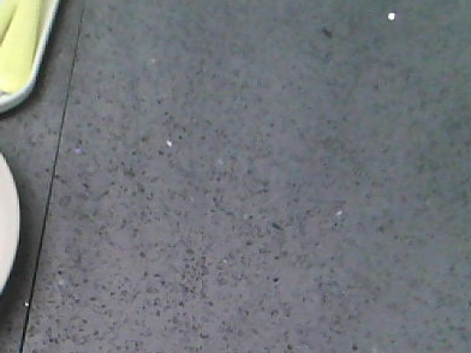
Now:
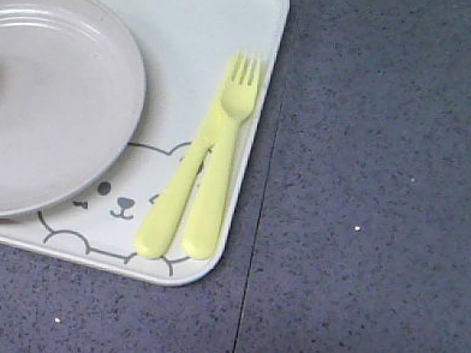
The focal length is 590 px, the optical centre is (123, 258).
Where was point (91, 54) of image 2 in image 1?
out of view
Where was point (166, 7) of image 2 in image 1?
out of view
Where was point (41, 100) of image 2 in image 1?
out of view
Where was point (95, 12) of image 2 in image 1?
out of view
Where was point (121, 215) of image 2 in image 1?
out of view
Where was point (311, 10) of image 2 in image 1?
out of view
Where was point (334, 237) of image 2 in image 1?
[147, 70]
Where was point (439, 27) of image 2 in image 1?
out of view
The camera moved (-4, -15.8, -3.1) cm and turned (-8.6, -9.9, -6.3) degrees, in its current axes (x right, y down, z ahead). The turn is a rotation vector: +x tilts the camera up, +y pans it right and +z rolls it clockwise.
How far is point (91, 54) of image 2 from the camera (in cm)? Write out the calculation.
Same point in image 1: out of view, so can't triangulate
Depth by eye ≈ 45.4 cm
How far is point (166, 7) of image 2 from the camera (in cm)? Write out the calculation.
Same point in image 1: out of view, so can't triangulate
Depth by eye ≈ 46.7 cm
